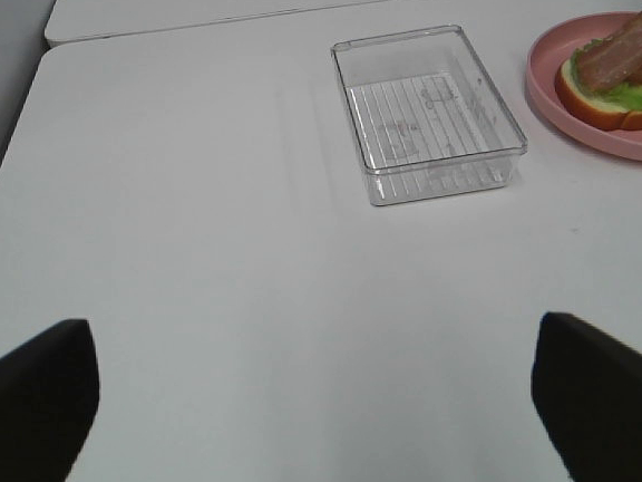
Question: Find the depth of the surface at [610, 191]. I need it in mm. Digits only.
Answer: 467

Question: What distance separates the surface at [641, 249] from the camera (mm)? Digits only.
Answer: 430

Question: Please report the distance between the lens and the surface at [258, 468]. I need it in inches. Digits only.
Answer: 14

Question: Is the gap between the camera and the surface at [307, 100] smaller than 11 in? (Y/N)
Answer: N

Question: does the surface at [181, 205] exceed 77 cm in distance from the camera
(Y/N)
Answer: N

